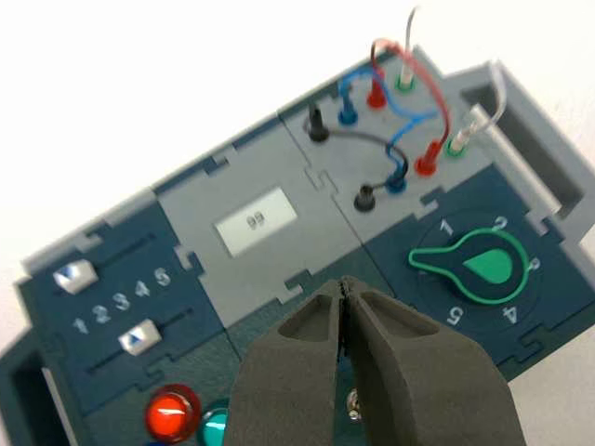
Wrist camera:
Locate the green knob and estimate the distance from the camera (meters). (x=476, y=266), 0.20 m
